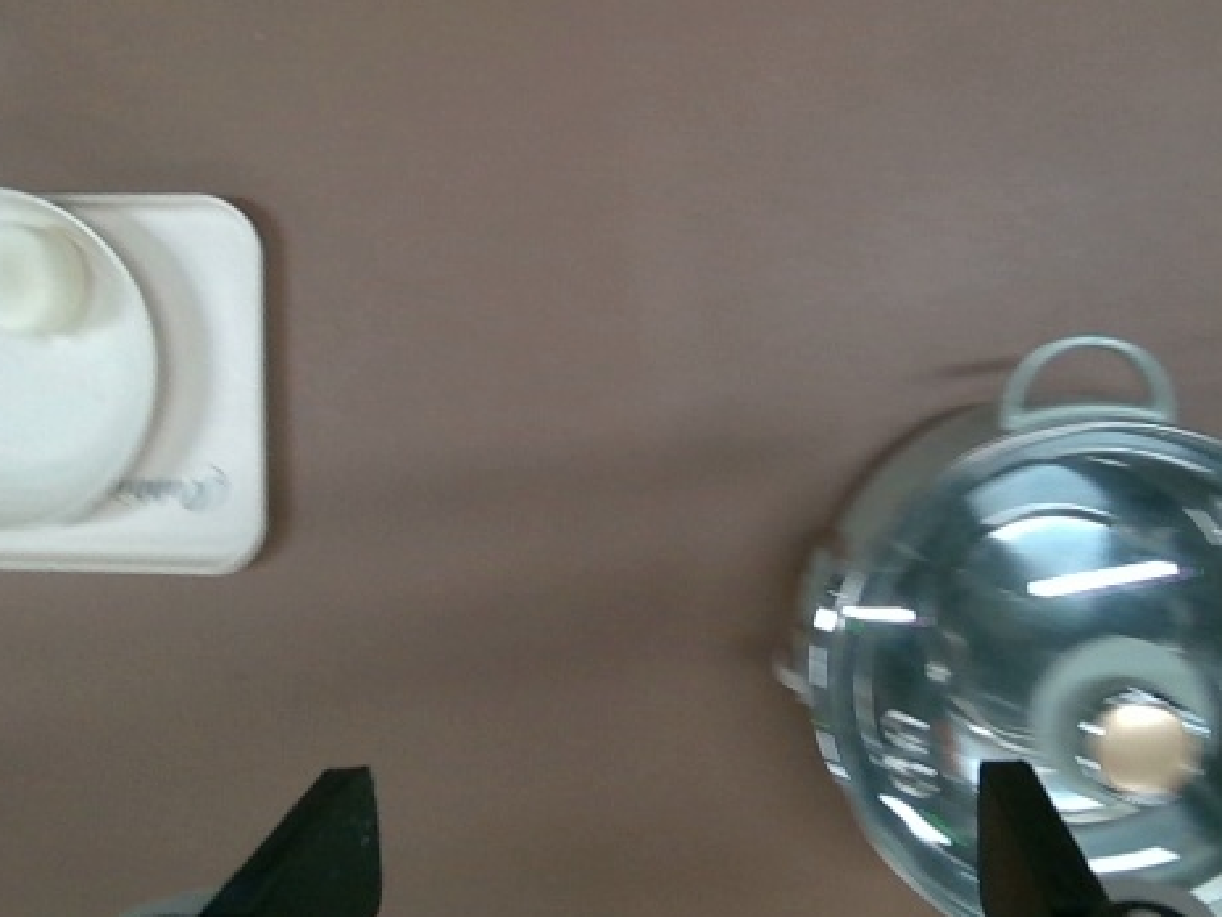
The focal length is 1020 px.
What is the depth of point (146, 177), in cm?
59.3
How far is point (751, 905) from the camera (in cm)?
59.2
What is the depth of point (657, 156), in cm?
57.1
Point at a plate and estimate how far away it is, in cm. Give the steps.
Location: (22, 430)
Endpoints: (27, 196), (27, 523)
Size in pixels = 523 - 196 = 327 px
Actual size: about 19.4 cm
Depth = focal length * actual size / size in pixels = 1020 * 19.4 / 327 = 60.5 cm
